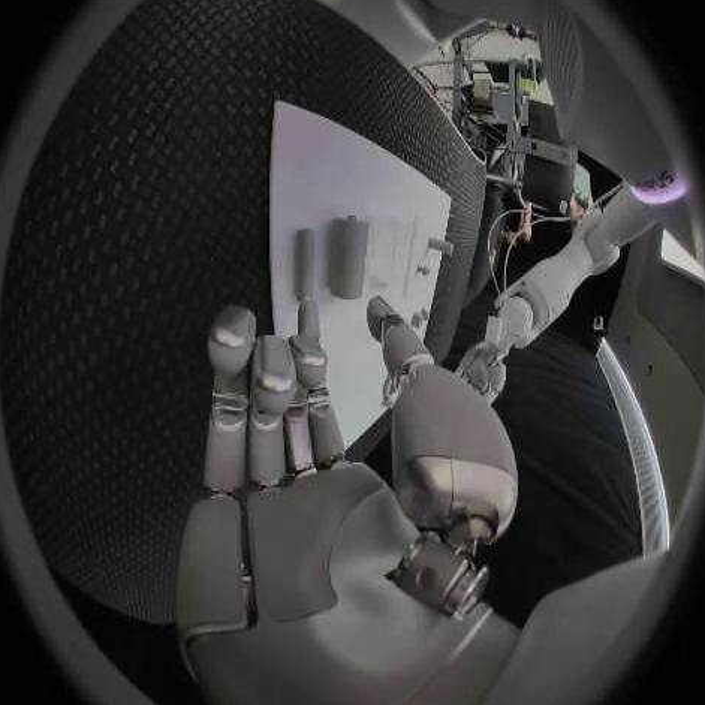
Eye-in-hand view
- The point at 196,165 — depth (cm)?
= 8.2
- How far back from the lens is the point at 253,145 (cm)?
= 10.2
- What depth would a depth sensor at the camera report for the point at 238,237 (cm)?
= 12.2
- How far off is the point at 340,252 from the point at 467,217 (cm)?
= 51.8
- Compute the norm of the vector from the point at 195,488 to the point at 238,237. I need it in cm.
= 20.2
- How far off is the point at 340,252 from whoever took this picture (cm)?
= 16.9
